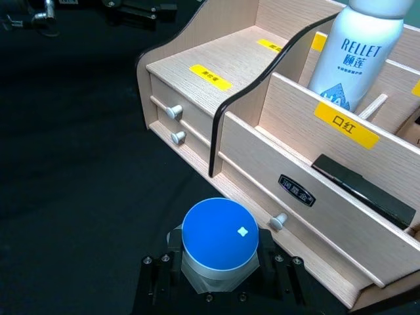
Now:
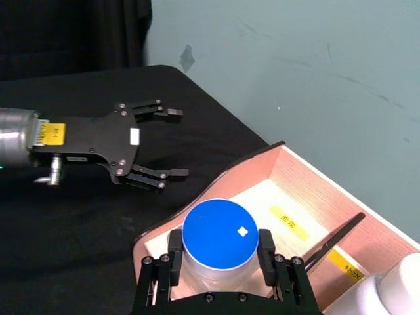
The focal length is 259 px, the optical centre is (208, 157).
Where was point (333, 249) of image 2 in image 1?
[315, 35]
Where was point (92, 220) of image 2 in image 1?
[95, 91]
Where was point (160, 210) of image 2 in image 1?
hidden
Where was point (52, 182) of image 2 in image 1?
[48, 15]
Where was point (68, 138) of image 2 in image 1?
out of view
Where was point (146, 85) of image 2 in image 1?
out of view
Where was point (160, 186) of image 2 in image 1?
[152, 17]
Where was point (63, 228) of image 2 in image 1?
[69, 98]
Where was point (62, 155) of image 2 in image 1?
out of view
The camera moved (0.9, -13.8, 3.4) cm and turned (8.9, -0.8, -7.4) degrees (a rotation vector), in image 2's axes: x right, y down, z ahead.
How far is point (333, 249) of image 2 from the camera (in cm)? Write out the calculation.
Match in image 1: (315, 35)
Lens distortion: small
Without the rotation = (315, 35) rotated by (-8.9, 0.8, 7.4) degrees = (325, 94)
Disparity in y = 94 - 249 = -155 px
Pixels from centre = 94 - 157 = -63 px
Depth = (focal length * move down - pixels from centre * move ahead) / disparity = (259 * (-13.8) - (-63) * 3.4) / (-155) = (-3574.2 - (-214.2)) / (-155) = -3360 / (-155) = 21.7 cm
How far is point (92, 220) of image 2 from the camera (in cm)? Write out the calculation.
Match in image 1: (95, 91)
Lens distortion: small
Without the rotation = (95, 91) rotated by (-8.9, 0.8, 7.4) degrees = (109, 120)
Disparity in y = 120 - 220 = -100 px
Pixels from centre = 120 - 157 = -37 px
Depth = (focal length * move down - pixels from centre * move ahead) / disparity = (259 * (-13.8) - (-37) * 3.4) / (-100) = (-3574.2 - (-125.8)) / (-100) = -3448.4 / (-100) = 34.5 cm
